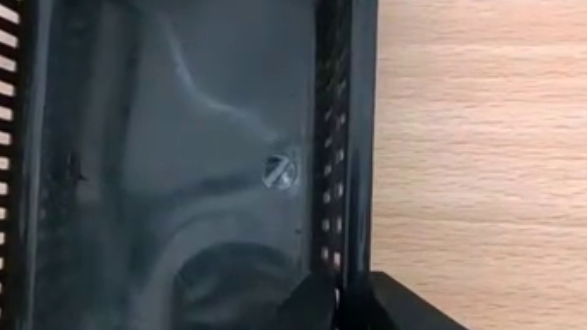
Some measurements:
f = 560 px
fingertip approach offset of the black basket at <163, 160> = 6.6 centimeters
the black basket at <163, 160> left/right of gripper = Left
gripper line to the black basket at <163, 160>, vertical (wrist cam) = 0.9 centimeters up
